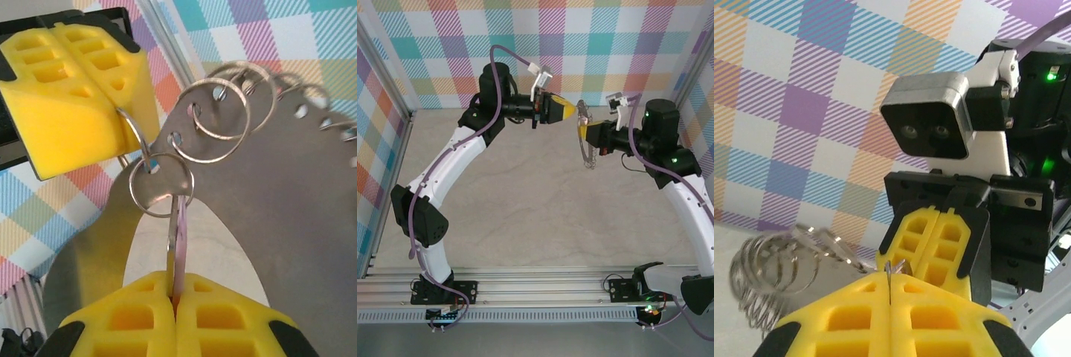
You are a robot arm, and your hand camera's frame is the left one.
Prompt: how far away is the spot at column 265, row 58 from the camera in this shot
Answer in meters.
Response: The depth is 0.645 m.

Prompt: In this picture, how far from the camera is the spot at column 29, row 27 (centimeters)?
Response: Around 12.6 cm.

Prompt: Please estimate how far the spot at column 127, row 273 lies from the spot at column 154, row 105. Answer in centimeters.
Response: roughly 58.6 cm

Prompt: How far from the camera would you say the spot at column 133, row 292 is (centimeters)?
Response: It's about 7.7 cm away.

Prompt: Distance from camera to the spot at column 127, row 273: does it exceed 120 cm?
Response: No.

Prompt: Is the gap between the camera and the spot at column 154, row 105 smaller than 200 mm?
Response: Yes.

